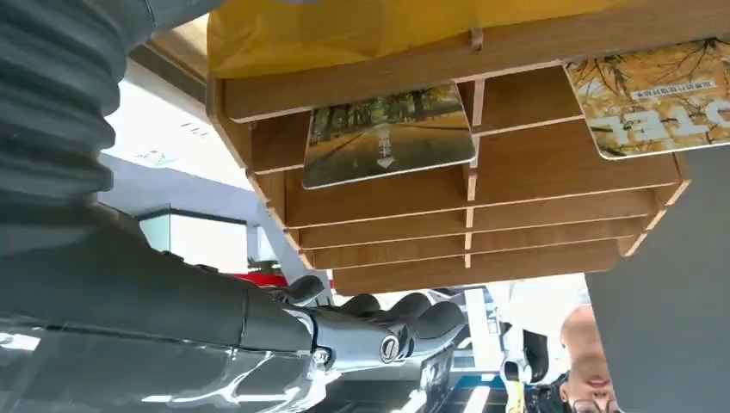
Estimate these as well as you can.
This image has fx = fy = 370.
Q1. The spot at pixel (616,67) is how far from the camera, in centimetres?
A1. 12.0 cm

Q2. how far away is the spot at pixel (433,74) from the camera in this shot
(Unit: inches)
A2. 5.1 in

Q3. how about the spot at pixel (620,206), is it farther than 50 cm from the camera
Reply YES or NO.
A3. NO

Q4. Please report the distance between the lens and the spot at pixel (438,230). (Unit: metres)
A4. 0.210 m

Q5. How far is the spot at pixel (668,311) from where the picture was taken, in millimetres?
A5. 280 mm

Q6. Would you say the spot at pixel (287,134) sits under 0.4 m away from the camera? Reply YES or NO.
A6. YES

